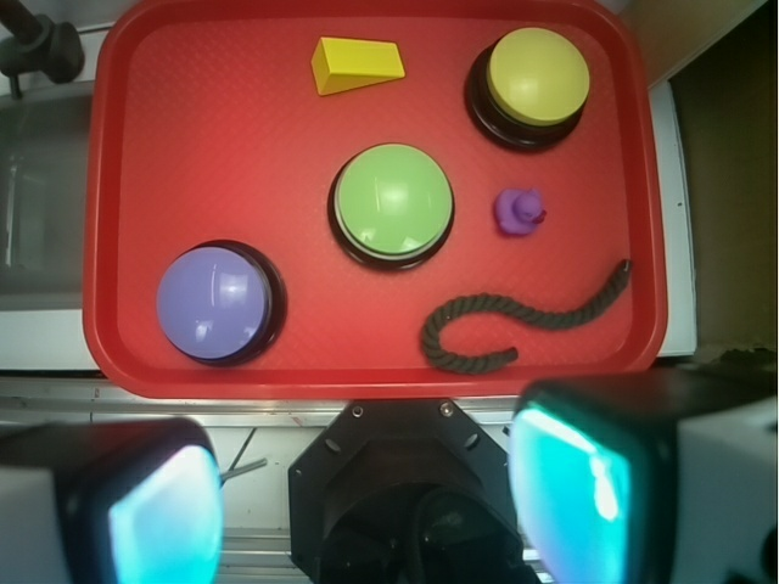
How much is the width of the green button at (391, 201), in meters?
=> It's about 0.08 m across.
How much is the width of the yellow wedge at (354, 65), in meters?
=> It's about 0.03 m across.
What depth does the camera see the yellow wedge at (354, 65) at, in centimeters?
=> It's about 28 cm away.
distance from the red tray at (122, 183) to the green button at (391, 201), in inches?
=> Straight line: 8 in.
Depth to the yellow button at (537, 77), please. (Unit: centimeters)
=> Close to 26 cm.
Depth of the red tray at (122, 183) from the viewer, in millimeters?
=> Somewhere near 282 mm.
